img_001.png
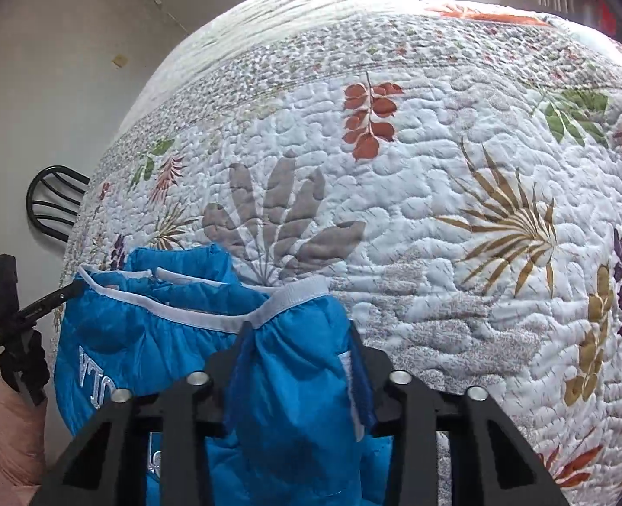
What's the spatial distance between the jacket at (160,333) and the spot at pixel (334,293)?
Roughly 12.3 cm.

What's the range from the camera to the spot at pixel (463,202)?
About 13.3 cm from the camera.

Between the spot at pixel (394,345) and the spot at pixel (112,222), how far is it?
I get 44.0 cm.

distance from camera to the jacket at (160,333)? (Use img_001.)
I'd estimate 15.8 cm.

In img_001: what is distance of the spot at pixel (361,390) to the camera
Maybe 8.2 cm.

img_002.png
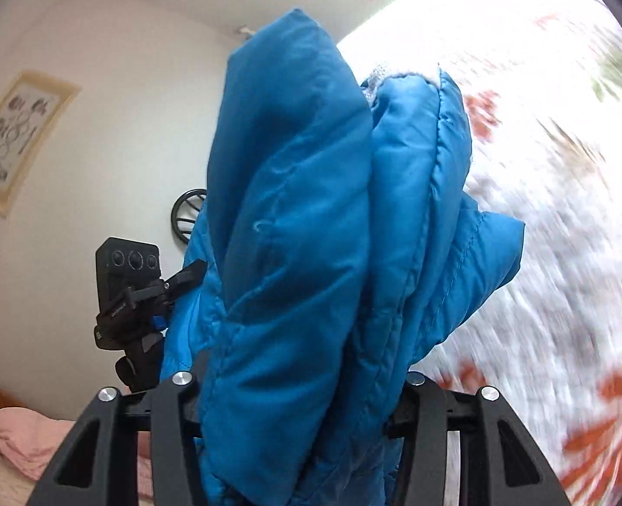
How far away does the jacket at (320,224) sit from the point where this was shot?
6.3 cm.

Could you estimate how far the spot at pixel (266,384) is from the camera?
It's roughly 6.3 cm from the lens.

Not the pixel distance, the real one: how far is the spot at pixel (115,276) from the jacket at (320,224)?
About 26.4 cm, straight-line.

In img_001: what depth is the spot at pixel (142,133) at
It's 42.7 cm away.

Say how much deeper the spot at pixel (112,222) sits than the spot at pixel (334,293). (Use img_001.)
It's 19.7 cm deeper.

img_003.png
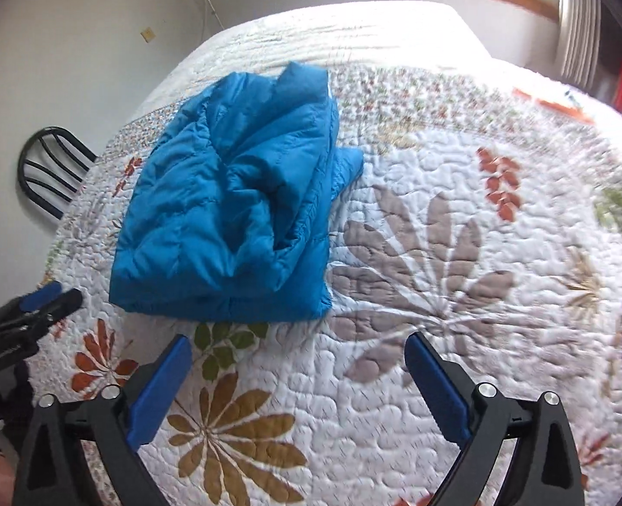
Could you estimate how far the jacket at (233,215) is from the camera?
The jacket at (233,215) sits about 20.7 cm away.

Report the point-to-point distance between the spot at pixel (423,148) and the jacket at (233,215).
My estimate is 26.9 cm.

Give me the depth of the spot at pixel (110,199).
About 49.5 cm.

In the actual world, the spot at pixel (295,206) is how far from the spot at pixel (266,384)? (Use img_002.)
The distance is about 4.6 cm.

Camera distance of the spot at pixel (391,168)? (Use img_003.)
31.6 cm, roughly.

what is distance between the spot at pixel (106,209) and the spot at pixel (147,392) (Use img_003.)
Roughly 60.5 cm in a straight line.

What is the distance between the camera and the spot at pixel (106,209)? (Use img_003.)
The depth is 48.2 cm.

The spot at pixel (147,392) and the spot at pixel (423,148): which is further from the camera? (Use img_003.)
the spot at pixel (423,148)

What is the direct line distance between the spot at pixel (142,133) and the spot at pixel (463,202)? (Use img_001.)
Estimated: 56.6 cm.

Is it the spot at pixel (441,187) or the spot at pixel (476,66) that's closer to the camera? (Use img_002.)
It's the spot at pixel (441,187).

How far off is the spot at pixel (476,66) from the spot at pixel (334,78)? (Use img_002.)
About 34.9 cm.

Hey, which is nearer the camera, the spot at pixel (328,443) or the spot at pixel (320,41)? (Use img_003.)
Pretty sure it's the spot at pixel (328,443).

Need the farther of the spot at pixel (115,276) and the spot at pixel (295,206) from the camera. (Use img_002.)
The spot at pixel (115,276) sits farther back.

